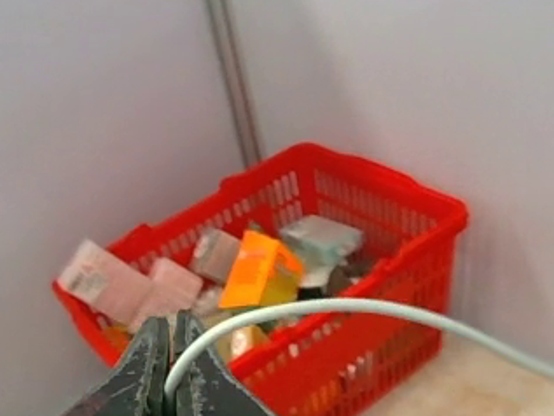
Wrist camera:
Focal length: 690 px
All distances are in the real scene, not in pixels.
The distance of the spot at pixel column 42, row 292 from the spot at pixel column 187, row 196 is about 277 mm.
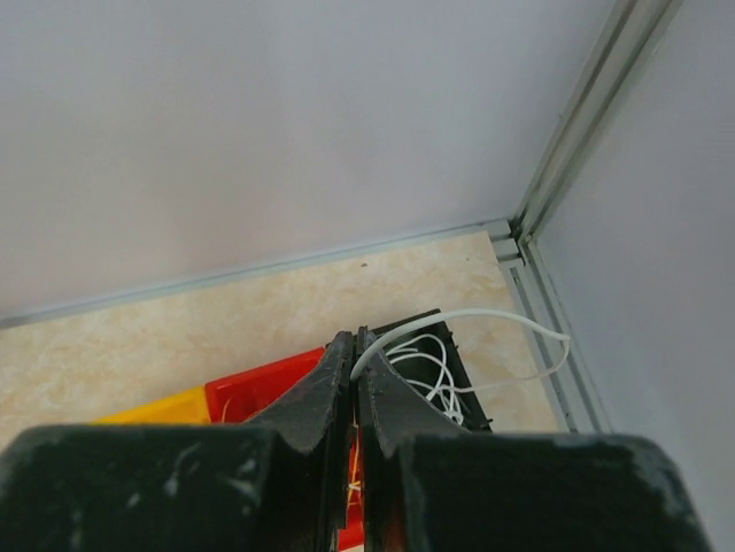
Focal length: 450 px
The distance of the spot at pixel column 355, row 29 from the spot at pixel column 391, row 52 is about 34 mm.
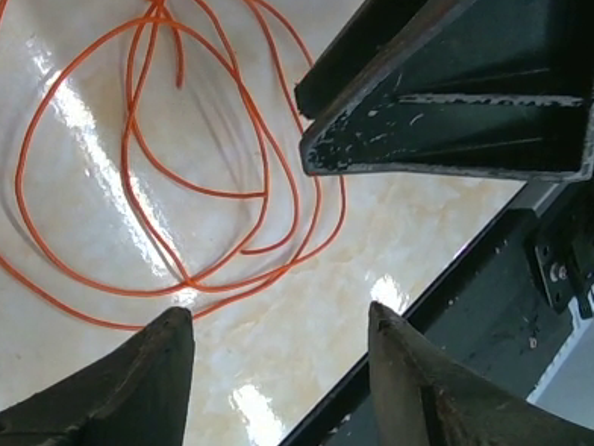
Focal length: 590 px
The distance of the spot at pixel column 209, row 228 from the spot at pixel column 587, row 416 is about 401 mm.
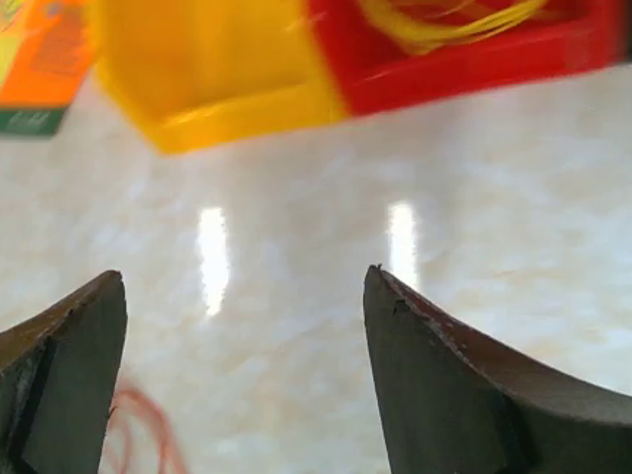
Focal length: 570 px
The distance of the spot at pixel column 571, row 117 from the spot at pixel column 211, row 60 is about 206 mm.
